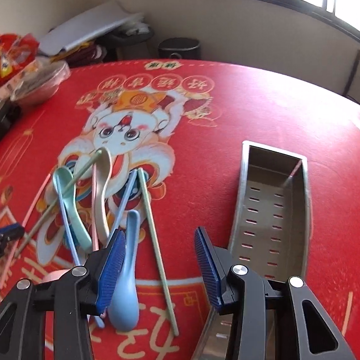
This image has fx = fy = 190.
Can you tell how far the steel tray near <271, 212> is from the camera?
A: 23 cm B: 13 cm
=> A: 23 cm
Which is closer to the camera if you compare the spot at <81, 298> and the spot at <310, 275>?
A: the spot at <81, 298> B: the spot at <310, 275>
=> A: the spot at <81, 298>
Checking: how far is the blue spoon near <127, 280> from my camera right now?
A: 29 cm B: 19 cm
=> B: 19 cm
Camera-to-green chopstick near <158, 249> range?
A: 21 cm B: 10 cm C: 5 cm D: 46 cm
=> A: 21 cm
Give the depth of the spot at <1, 226> relative to the camera.
A: 96 cm B: 47 cm C: 23 cm
=> C: 23 cm
Can you tell me which is farther away, the spot at <233, 141> or the spot at <131, 187>?
A: the spot at <233, 141> B: the spot at <131, 187>
=> A: the spot at <233, 141>
